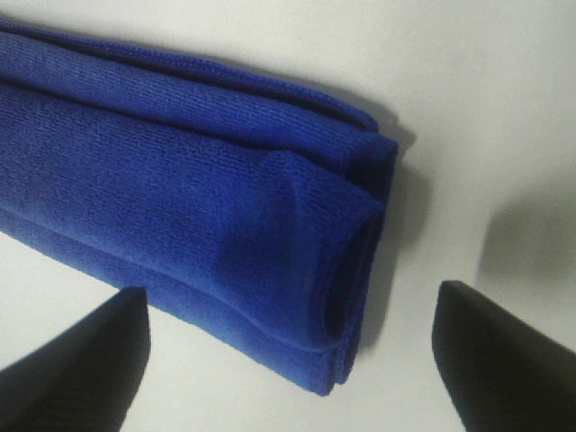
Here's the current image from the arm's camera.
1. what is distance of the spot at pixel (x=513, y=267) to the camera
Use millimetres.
141mm
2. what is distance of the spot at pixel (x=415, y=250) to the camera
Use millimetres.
154mm
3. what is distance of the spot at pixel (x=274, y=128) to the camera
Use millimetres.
141mm
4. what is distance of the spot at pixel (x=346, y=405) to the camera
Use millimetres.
182mm
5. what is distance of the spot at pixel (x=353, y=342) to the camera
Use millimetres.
156mm
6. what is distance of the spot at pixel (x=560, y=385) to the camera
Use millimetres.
72mm
